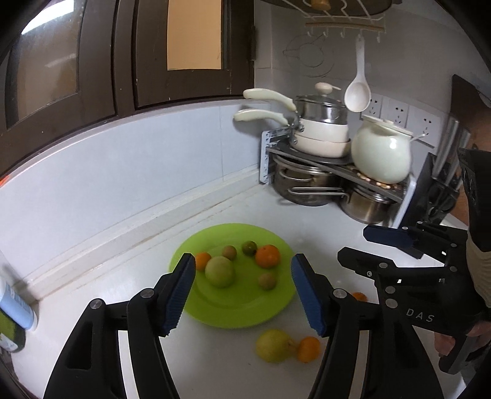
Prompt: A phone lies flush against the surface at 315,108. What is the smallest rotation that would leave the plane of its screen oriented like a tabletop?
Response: 86 deg.

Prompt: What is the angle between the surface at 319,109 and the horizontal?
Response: 85 deg.

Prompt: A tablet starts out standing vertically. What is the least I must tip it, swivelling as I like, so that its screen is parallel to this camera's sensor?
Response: 33 deg.

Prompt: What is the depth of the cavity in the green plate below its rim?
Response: 0.6 in.

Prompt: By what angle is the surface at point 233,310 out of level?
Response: 21 deg.

